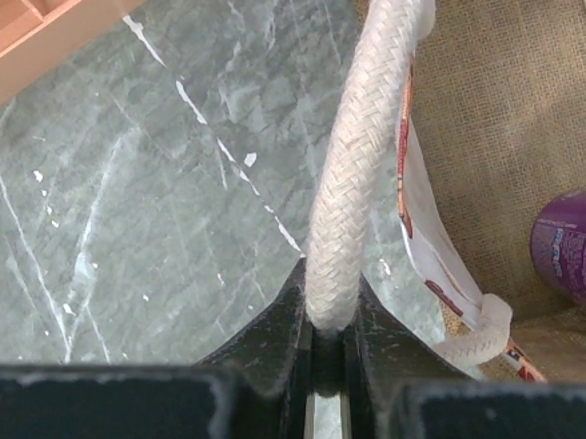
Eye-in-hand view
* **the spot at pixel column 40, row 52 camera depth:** 297 mm
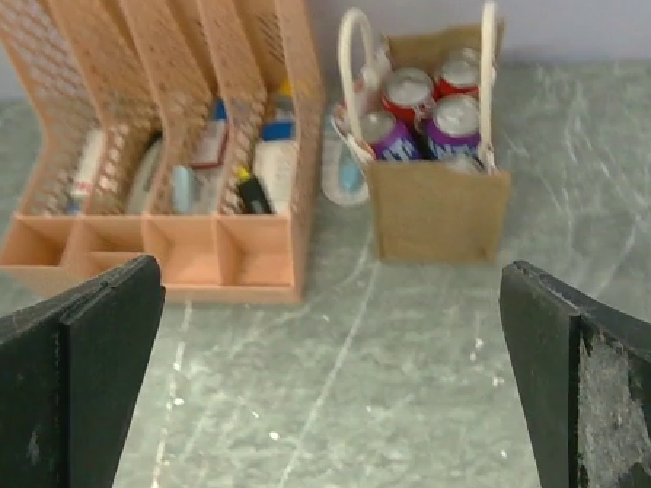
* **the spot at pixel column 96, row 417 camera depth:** 116 mm
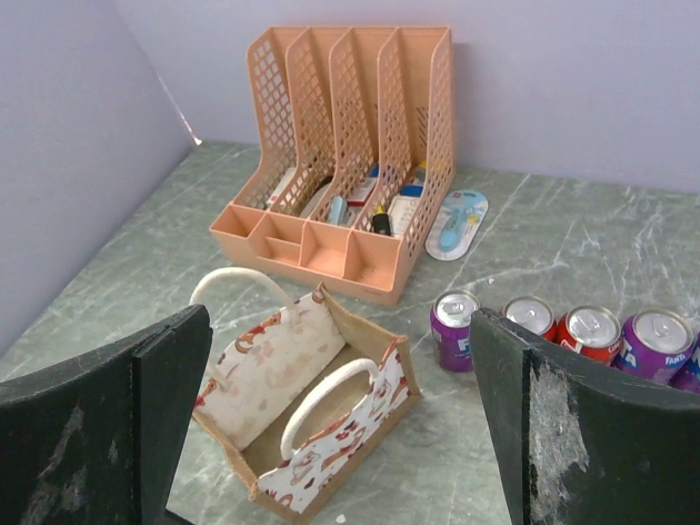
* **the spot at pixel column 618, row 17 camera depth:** 548 mm
